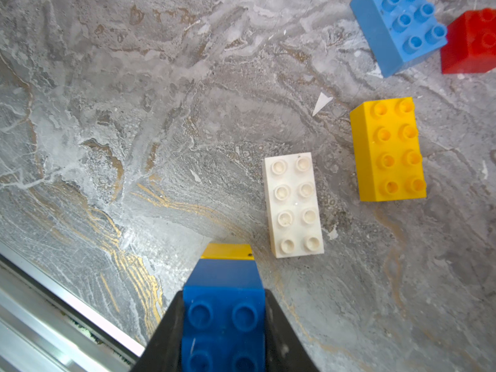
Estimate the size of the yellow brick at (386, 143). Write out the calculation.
Real size ≈ 6.3 cm
Edge pixels: (381, 100), (393, 199)
Apparent size = sqrt((393 - 381)^2 + (199 - 100)^2) = 100 px
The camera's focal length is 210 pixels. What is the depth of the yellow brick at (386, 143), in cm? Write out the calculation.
Distance = focal length * real size / apparent size = 210 * 6.3 / 100 = 13.2 cm
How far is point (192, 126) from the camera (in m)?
0.170
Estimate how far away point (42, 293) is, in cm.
17.0
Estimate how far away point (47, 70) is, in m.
0.181
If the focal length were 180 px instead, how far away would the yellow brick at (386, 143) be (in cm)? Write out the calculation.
Distance = focal length * real size / apparent size = 180 * 6.3 / 100 = 11.3 cm
